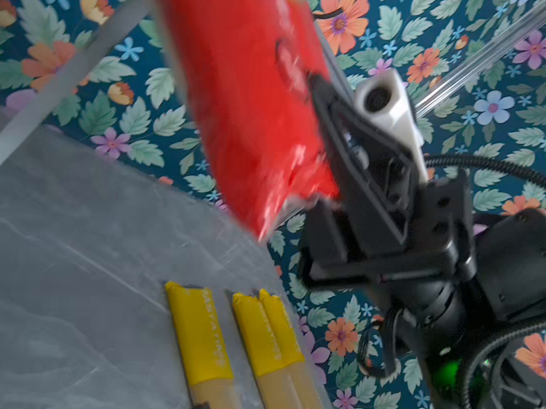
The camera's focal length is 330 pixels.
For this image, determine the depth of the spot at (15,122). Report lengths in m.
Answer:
~0.215 m
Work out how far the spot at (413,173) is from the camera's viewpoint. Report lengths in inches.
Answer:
~6.9 in
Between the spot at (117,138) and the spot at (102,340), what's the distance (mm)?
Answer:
~350 mm
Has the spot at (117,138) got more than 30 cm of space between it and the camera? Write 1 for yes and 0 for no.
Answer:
1
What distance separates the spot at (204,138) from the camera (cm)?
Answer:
~11.3 cm
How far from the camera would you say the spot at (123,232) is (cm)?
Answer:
~54.8 cm
